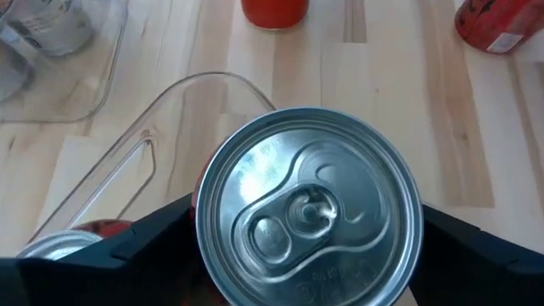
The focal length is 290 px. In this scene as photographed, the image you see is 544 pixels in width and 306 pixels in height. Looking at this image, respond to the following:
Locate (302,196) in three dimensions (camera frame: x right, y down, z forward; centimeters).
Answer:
(0.9, 1.2, 8.2)

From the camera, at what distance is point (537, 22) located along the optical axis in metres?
0.229

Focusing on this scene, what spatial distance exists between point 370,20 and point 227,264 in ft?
0.946

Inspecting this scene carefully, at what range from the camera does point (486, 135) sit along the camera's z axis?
242mm

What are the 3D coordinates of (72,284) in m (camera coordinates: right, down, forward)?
(-0.030, 0.020, 0.043)

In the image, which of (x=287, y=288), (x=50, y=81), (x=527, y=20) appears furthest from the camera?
(x=50, y=81)

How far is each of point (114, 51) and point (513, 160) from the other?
0.366 meters

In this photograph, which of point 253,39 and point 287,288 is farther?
point 253,39

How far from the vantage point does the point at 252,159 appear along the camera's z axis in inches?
3.30

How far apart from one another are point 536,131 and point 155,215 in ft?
0.993

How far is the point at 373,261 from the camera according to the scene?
7.8 cm

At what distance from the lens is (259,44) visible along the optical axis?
0.920 feet

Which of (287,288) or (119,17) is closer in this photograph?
(287,288)

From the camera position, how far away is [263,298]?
0.075 meters

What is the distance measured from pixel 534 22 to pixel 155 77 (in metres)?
0.319

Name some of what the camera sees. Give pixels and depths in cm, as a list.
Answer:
- red can [307, 220]: 8.1 cm

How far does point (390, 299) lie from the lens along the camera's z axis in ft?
0.243

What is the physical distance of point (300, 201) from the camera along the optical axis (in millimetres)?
82
